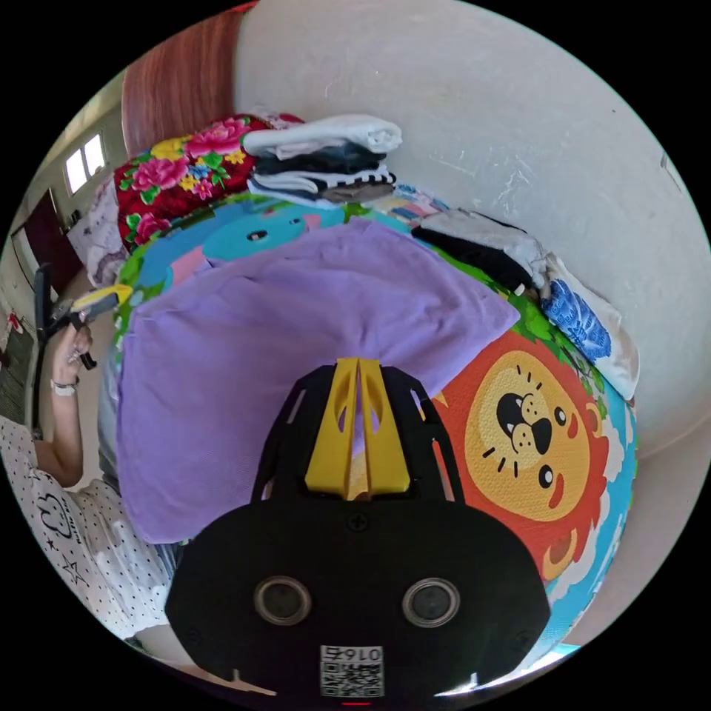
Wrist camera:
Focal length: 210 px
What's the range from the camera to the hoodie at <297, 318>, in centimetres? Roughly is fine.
24
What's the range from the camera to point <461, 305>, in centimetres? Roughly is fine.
25
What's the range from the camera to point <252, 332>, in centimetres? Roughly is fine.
23
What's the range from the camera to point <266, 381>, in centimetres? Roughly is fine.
20
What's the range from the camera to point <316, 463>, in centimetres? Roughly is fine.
6
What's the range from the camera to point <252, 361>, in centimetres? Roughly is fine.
21
